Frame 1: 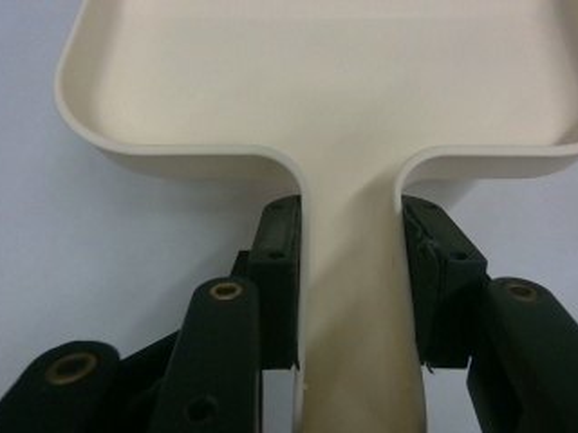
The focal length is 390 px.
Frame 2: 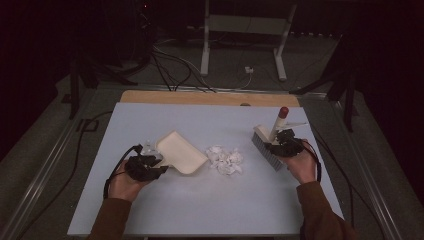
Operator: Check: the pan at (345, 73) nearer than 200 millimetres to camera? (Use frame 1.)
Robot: Yes.
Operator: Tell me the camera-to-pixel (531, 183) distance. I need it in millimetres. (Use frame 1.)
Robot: 165
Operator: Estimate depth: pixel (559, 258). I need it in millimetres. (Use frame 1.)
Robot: 153
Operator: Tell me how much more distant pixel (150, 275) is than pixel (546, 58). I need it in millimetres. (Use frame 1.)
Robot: 38
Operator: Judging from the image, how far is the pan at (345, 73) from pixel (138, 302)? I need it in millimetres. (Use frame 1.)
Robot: 115
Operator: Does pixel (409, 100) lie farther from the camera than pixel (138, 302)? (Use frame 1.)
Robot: No.
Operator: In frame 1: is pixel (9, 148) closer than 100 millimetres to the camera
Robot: No.
